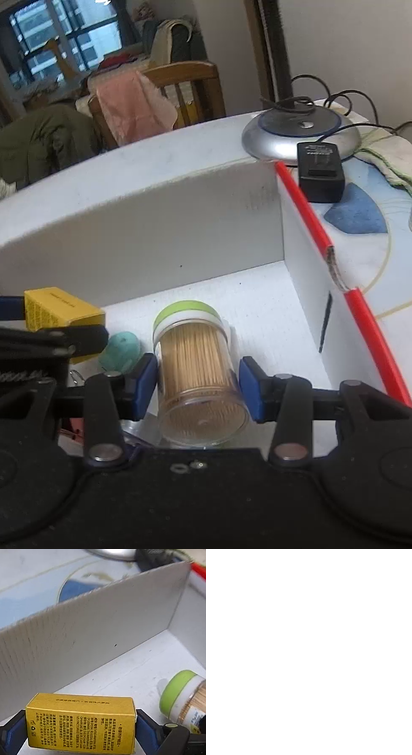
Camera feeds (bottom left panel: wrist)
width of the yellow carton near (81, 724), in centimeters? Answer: 3.6 cm
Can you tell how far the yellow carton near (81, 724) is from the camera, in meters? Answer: 0.128 m
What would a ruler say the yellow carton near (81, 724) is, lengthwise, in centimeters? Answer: 6.4 cm
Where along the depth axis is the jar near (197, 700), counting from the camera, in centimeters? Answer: 15.2 cm
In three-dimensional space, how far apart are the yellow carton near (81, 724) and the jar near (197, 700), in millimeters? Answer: 89 mm
